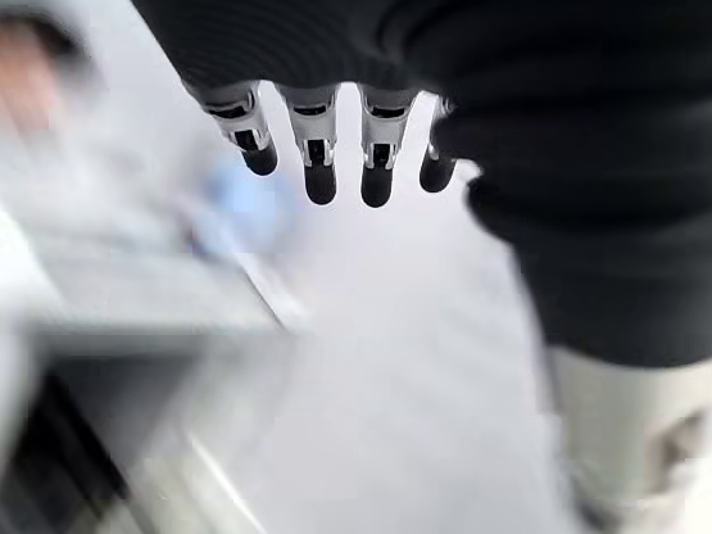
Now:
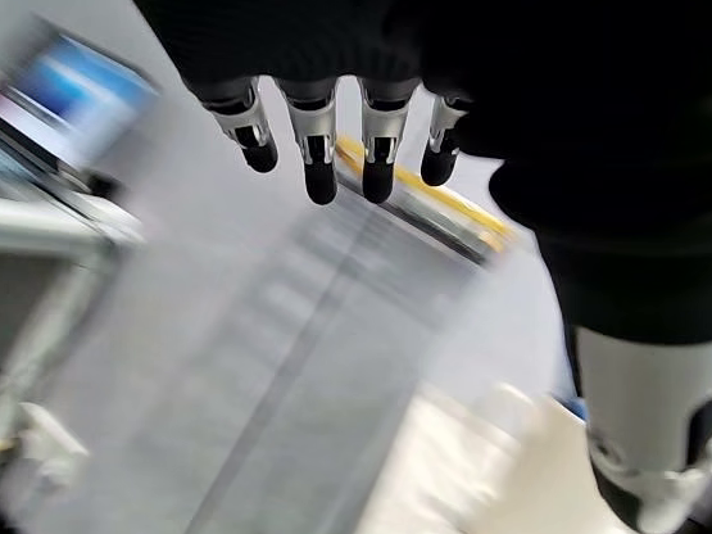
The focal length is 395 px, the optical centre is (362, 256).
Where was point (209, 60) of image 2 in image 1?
on the gripper
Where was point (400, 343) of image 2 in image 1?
hidden
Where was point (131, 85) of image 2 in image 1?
hidden
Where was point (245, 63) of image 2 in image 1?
on the gripper
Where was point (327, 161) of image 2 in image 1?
on the gripper
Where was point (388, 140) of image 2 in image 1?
on the gripper
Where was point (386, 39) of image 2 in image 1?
on the gripper
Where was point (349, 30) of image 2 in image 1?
on the gripper
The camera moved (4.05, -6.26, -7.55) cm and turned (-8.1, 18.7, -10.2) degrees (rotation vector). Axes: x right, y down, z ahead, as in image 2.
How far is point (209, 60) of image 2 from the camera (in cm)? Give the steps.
Match in image 1: it moves with the camera, so can't triangulate
Depth ≈ 7.4 cm
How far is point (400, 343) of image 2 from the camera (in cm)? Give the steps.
Match in image 1: hidden, so can't triangulate
Depth ≈ 59.5 cm
